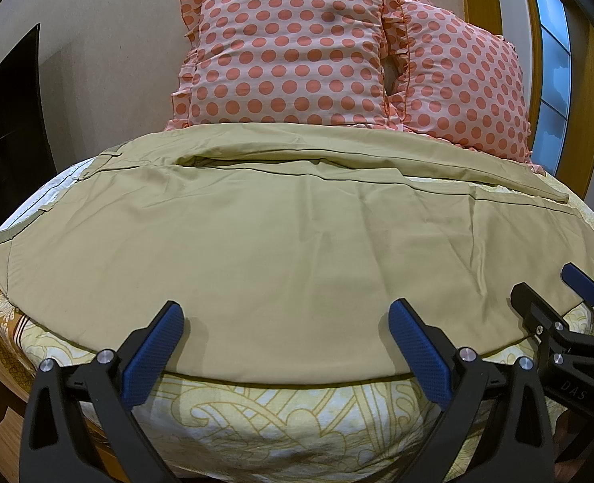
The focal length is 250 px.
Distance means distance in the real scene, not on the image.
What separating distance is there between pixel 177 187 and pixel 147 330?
176 millimetres

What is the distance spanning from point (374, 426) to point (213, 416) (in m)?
0.065

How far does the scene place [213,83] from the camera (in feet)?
1.284

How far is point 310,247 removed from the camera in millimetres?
150

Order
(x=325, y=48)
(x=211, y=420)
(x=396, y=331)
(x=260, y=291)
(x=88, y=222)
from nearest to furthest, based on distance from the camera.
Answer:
1. (x=211, y=420)
2. (x=396, y=331)
3. (x=260, y=291)
4. (x=88, y=222)
5. (x=325, y=48)

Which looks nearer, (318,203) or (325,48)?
(318,203)

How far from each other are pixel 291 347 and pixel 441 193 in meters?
0.216

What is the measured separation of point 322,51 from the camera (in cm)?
36.8

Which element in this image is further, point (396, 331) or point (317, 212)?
point (317, 212)

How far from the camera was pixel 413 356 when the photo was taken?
3.21 inches

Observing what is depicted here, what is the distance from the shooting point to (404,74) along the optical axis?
1.344ft

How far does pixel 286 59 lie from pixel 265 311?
0.458 metres

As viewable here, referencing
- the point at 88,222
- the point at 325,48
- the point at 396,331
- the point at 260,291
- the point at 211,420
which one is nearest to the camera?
the point at 211,420

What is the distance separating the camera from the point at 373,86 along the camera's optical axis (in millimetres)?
408

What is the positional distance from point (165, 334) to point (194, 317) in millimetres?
26

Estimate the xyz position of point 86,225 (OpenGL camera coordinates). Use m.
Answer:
(-0.197, 0.014, -0.169)

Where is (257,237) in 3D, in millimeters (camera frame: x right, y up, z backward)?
(-26, 2, -160)

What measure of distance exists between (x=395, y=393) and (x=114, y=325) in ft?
0.470

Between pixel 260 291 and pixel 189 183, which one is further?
pixel 189 183

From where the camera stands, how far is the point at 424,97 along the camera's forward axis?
400 millimetres

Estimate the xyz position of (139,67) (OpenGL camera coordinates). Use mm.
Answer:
(-409, 457, -428)

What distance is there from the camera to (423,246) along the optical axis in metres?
0.152

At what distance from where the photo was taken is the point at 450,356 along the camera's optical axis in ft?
0.212
